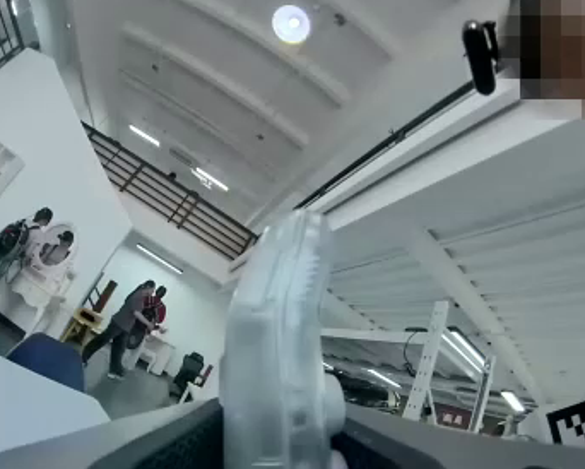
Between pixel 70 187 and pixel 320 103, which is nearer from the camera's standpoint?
pixel 70 187

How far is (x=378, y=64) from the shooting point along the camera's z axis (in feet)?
14.257

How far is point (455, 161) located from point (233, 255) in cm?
461.6

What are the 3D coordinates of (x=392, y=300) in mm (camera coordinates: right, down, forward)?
(1255, 785, 3081)

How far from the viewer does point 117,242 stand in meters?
2.901

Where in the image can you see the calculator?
(281,442)

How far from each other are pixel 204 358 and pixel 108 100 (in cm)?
746.2

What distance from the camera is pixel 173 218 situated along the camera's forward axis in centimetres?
499.1

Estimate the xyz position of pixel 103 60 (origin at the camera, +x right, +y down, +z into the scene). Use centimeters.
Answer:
(-438.4, -449.3, 490.3)

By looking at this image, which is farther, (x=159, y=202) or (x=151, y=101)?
(x=151, y=101)

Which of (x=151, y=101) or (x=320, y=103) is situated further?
(x=151, y=101)

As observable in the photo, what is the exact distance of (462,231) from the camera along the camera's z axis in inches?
69.44

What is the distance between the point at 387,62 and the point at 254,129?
3.454 m

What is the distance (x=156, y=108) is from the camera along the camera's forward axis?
6.678 m

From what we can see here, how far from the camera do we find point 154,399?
298.9 cm

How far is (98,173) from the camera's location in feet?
9.809

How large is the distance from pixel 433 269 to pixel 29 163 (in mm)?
4835

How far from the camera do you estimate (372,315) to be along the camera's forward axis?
3763 mm
